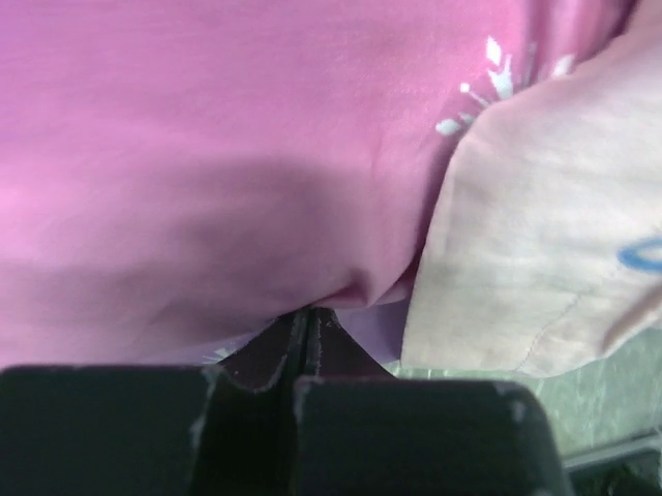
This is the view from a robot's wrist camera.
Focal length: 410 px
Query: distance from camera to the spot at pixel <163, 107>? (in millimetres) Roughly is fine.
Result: 108
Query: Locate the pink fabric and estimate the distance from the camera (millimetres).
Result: <259, 155>, 115 millimeters
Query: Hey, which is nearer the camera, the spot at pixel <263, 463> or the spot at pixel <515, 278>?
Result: spot at pixel <263, 463>
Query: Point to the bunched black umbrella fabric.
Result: not in view
